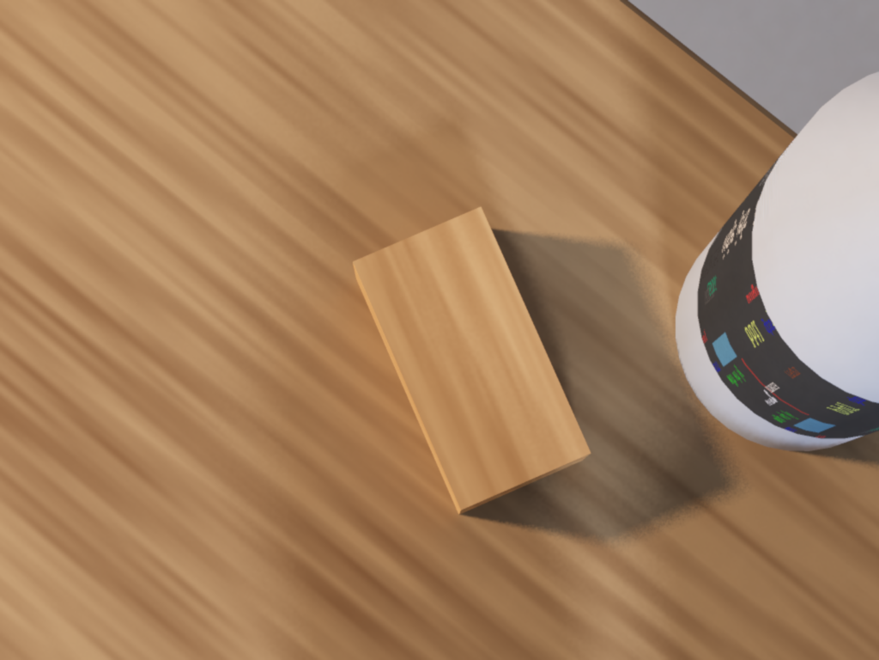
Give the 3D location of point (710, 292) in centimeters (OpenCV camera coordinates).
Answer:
(5.8, -0.8, 42.7)

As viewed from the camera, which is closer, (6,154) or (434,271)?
(434,271)

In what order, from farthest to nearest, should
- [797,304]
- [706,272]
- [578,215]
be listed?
[578,215], [706,272], [797,304]

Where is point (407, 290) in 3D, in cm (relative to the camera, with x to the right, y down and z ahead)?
(-0.7, -0.9, 46.1)

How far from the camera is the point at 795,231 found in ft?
1.126

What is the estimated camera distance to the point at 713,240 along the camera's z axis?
45.4cm

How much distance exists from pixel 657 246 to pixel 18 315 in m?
0.158

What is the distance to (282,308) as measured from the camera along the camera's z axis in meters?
0.487

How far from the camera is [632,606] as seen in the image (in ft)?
1.569

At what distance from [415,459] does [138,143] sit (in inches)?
4.10

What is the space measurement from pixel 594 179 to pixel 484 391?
0.068m

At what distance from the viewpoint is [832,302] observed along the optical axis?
1.112ft

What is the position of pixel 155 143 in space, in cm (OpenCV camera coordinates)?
(-7.0, -4.6, 49.2)

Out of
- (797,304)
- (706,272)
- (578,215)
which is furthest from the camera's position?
(578,215)

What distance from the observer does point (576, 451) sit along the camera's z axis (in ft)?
1.499

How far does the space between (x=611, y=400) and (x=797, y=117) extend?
37.16 inches

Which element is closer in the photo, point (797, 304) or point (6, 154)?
point (797, 304)

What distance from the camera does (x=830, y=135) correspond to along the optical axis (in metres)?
0.341

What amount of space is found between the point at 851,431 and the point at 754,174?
91 mm

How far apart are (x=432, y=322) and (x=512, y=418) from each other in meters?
0.029

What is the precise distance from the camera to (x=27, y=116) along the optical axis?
19.41 inches

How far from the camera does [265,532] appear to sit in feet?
1.574

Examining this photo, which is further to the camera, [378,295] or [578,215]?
[578,215]
